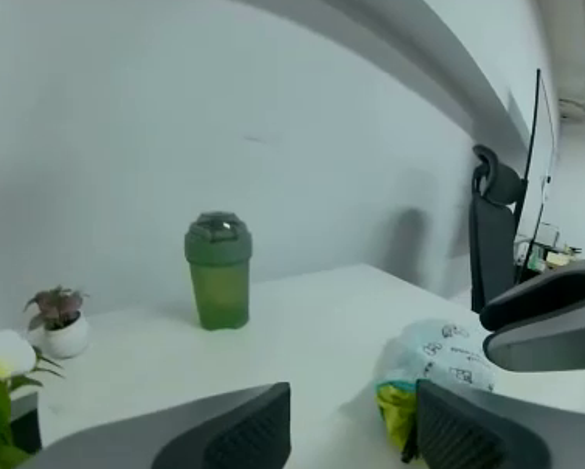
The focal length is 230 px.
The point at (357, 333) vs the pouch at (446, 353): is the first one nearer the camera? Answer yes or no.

No

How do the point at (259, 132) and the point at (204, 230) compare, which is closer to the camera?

point at (204, 230)

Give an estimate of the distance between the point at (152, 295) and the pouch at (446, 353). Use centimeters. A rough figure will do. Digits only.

52

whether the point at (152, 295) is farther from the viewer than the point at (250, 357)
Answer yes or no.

Yes

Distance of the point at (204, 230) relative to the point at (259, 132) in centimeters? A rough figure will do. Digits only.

30

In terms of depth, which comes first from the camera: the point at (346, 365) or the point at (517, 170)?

point at (346, 365)

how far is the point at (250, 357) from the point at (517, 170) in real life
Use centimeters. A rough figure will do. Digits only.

242

